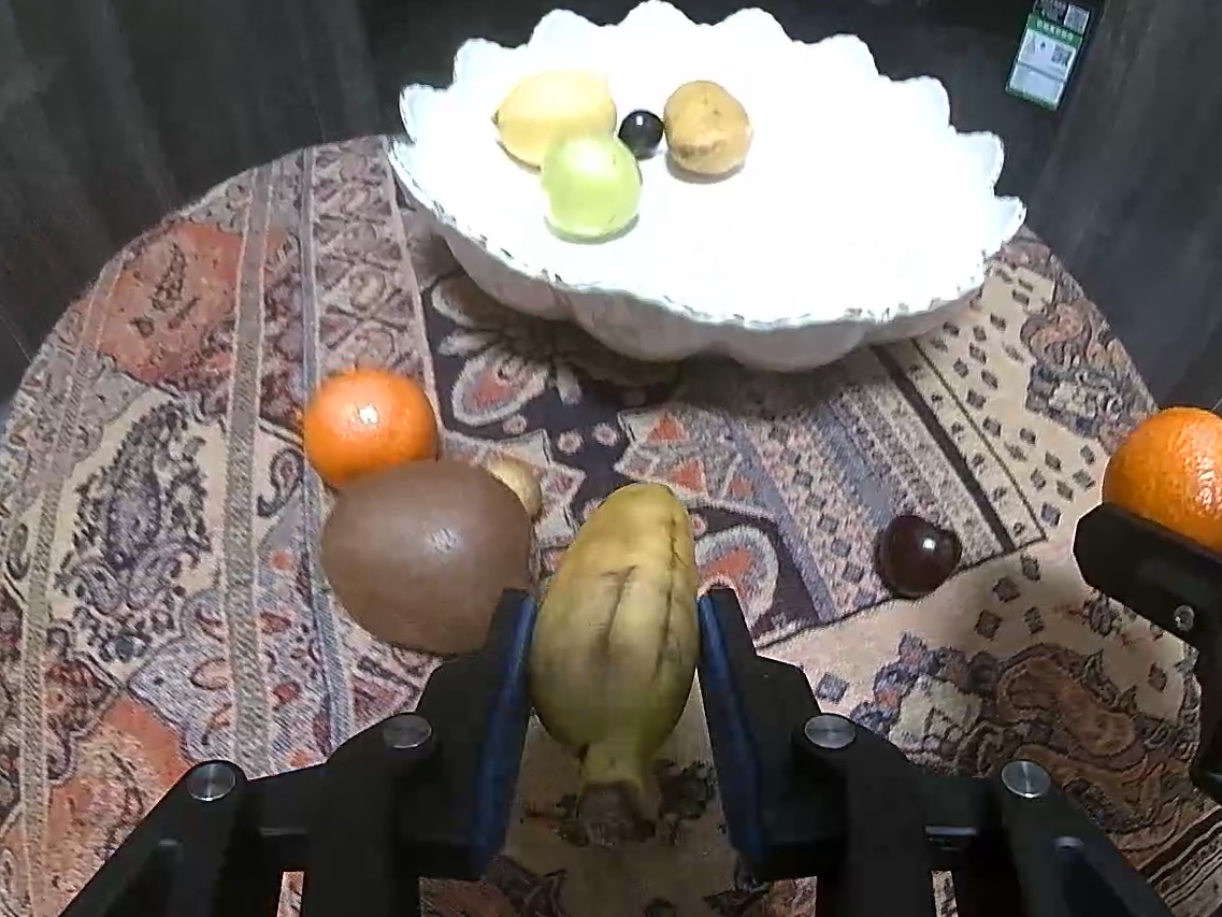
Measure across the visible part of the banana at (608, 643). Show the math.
Physical size ~ 2.7 cm
Opposite edges: (534, 632), (696, 658)
Size in the image = sqrt((696 - 534)**2 + (658 - 632)**2) = 164 px
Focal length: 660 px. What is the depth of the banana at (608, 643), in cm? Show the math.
Distance = focal length * physical size / size in the image = 660 * 2.7 / 164 = 10.9 cm
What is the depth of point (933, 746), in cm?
17.4
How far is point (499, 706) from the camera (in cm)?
8.6
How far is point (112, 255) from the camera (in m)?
0.373
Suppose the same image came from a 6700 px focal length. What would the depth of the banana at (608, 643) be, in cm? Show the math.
Distance = focal length * physical size / size in the image = 6700 * 2.7 / 164 = 110.3 cm
